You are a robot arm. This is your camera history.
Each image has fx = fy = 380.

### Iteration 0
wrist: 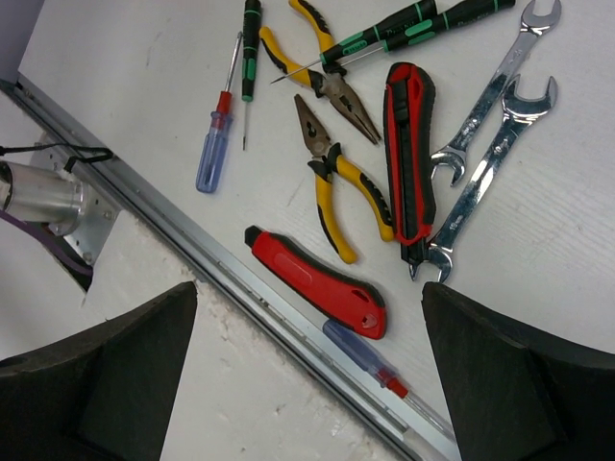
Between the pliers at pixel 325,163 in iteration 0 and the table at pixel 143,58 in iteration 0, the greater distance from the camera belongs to the table.
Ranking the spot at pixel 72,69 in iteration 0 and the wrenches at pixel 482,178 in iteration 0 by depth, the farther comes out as the spot at pixel 72,69 in iteration 0.

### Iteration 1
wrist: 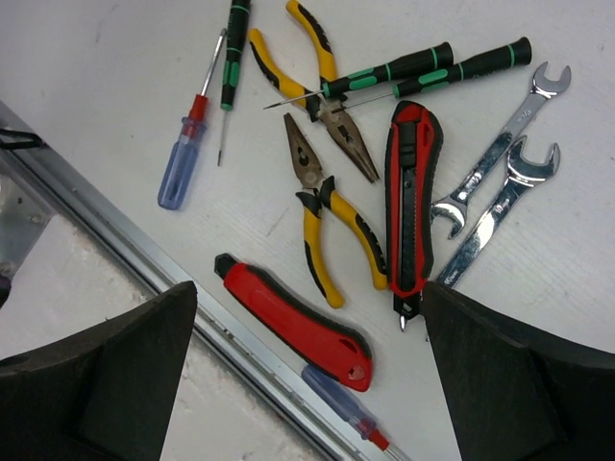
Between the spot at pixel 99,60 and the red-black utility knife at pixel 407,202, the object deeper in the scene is the spot at pixel 99,60.

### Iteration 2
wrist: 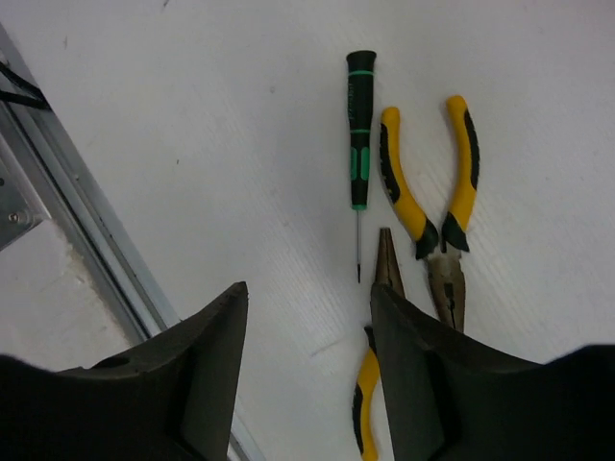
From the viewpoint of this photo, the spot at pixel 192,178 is 265 mm away.
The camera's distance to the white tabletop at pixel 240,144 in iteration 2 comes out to 258 mm.
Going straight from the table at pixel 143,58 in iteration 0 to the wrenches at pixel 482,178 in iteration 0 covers 407 mm.
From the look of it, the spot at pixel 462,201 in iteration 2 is 231 mm from the camera.
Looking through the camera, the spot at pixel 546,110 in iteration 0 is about 263 mm away.
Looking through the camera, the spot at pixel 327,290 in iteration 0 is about 309 mm away.
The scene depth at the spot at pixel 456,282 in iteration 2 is 238 mm.
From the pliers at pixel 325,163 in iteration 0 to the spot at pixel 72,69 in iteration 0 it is 419 mm.
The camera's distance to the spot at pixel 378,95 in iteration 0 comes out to 319 mm.
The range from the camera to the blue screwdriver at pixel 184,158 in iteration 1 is 325 mm.
